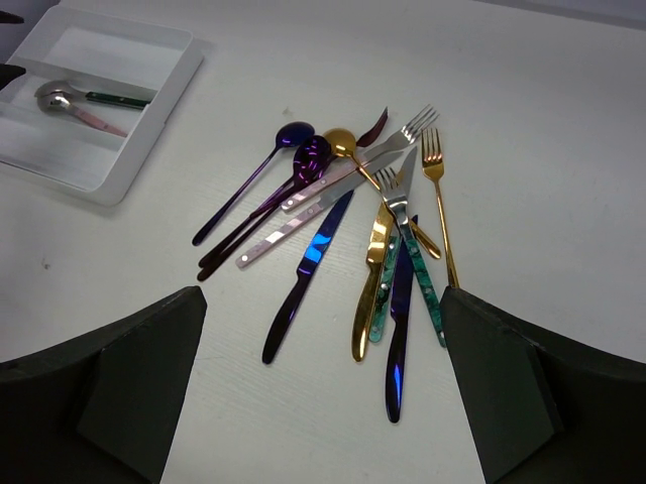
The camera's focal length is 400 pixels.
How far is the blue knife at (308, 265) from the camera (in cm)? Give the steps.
True size ≈ 20.0 cm
Edges: (262, 360), (343, 196)
Apparent size = √((343 - 262)² + (360 - 196)²) = 183 px
Distance from the camera = focal length · true size / apparent size = 400 · 20.0 / 183 = 43.7 cm
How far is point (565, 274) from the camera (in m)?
0.399
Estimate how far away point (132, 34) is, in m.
0.595
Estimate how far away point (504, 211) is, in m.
0.431
